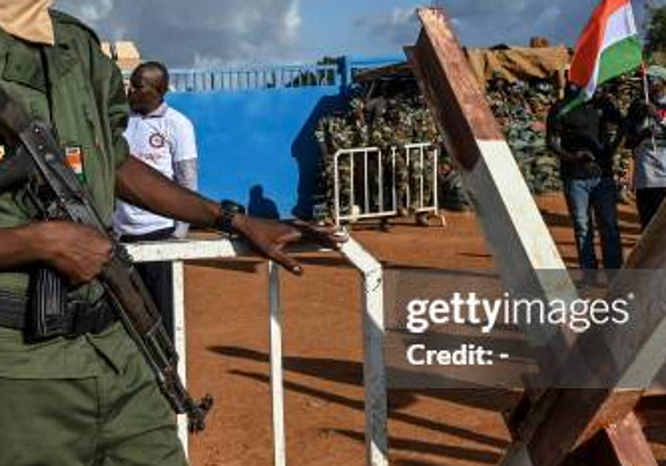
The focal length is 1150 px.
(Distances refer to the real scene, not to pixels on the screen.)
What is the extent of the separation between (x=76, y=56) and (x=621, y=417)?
4.18 feet

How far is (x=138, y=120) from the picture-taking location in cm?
673

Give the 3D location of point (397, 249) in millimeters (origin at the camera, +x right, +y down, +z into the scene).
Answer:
(780, 202, 13994)

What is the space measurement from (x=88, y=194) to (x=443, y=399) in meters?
4.42

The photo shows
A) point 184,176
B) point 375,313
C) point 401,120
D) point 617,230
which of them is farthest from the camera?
point 401,120

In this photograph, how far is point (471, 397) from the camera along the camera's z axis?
6446 mm

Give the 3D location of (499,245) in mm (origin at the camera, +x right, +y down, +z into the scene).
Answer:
(312, 24, 2184)

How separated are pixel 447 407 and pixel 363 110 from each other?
1147 centimetres

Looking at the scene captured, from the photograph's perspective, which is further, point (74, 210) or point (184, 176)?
point (184, 176)

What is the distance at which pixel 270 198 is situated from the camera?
18.1m

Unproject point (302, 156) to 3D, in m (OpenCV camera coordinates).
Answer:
(-0.49, -1.22, 18.28)

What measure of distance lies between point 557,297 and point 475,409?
4.23 meters

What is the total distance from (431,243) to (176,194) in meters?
11.7

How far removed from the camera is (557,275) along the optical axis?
209 cm

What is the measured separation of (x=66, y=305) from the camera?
218 cm

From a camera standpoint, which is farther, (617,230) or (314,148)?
(314,148)

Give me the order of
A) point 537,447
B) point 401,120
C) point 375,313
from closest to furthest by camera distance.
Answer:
1. point 537,447
2. point 375,313
3. point 401,120

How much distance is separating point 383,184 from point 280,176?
7.78 feet

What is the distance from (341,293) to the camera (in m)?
10.4

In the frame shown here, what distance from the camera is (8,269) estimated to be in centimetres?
211

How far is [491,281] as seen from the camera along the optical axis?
2281mm

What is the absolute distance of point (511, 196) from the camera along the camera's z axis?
2162 mm
